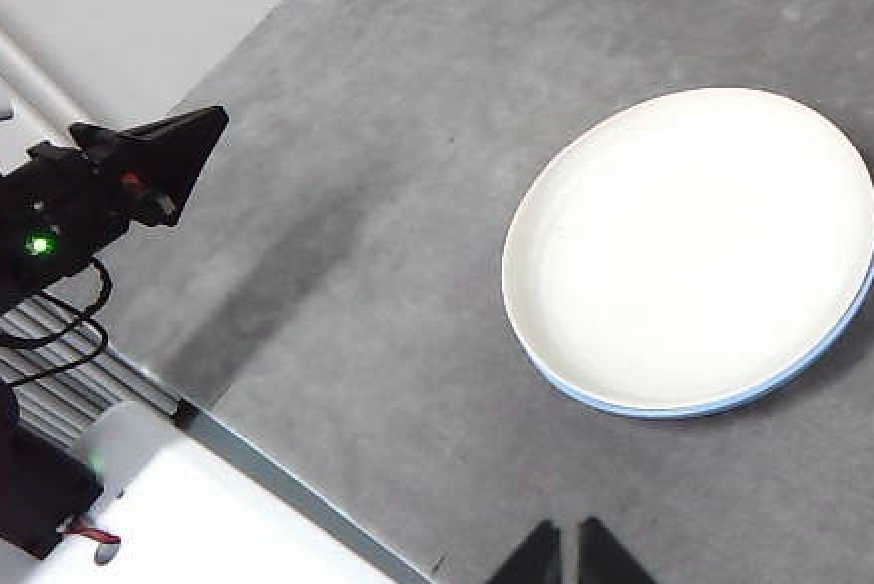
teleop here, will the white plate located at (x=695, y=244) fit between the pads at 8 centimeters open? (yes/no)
No
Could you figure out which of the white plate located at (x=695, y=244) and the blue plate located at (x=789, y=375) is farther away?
The white plate
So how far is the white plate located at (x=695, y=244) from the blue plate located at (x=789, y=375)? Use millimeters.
Roughly 112 millimeters
